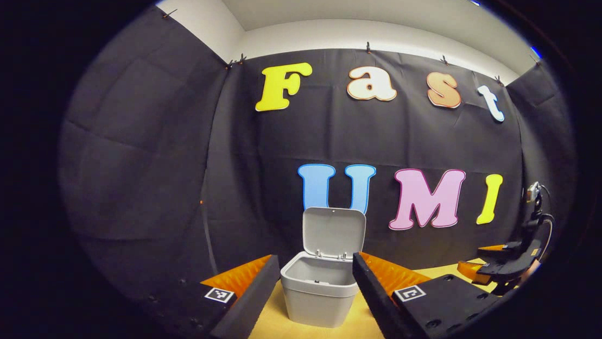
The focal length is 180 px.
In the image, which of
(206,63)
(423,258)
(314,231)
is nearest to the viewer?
(314,231)

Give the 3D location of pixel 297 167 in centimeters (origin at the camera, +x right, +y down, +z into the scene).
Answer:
(-1.7, -0.9, 76.1)

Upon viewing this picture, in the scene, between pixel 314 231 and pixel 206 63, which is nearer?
pixel 314 231

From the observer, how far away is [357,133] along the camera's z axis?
69.1 cm

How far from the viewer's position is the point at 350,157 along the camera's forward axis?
2.284 feet

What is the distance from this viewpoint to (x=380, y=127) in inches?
26.12

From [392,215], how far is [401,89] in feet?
2.165

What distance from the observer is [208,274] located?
2.066 ft

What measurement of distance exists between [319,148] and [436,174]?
1.755ft

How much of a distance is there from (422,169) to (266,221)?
2.548 ft

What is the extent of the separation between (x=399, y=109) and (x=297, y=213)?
2.332 feet

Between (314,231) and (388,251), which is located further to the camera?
(388,251)

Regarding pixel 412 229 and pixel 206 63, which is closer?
pixel 412 229

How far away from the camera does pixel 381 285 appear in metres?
0.076

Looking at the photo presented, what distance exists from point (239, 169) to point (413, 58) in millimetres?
1157

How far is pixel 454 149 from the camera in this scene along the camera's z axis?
555 millimetres

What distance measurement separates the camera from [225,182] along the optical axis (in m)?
0.820

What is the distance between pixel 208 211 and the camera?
0.748 m

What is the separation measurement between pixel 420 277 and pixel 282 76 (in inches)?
39.05

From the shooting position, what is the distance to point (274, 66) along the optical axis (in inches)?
32.52

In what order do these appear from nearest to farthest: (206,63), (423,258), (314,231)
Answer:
(314,231)
(423,258)
(206,63)

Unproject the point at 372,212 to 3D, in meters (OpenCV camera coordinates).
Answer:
(0.299, 0.206, 0.669)

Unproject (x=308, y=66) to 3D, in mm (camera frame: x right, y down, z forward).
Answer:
(26, -615, 769)
